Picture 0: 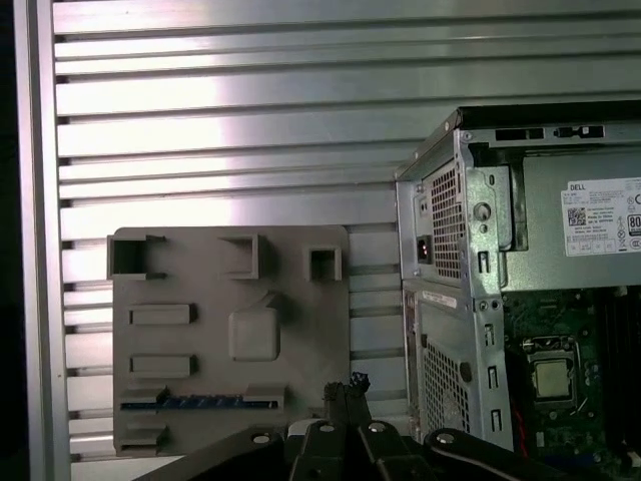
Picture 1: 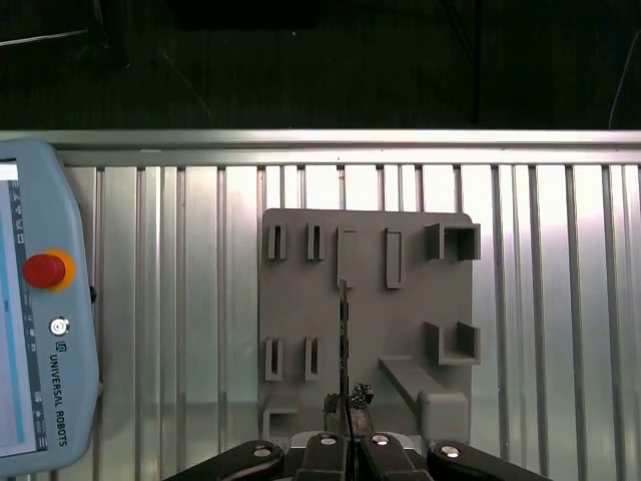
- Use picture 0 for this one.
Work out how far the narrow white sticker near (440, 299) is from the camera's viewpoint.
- It's roughly 25.7 cm from the lens.
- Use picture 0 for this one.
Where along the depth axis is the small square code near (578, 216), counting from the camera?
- It's 22.2 cm away.
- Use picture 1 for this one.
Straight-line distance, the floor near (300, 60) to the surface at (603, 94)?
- I get 96.5 cm.
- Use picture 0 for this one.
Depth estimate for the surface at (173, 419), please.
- Approximately 36.1 cm.
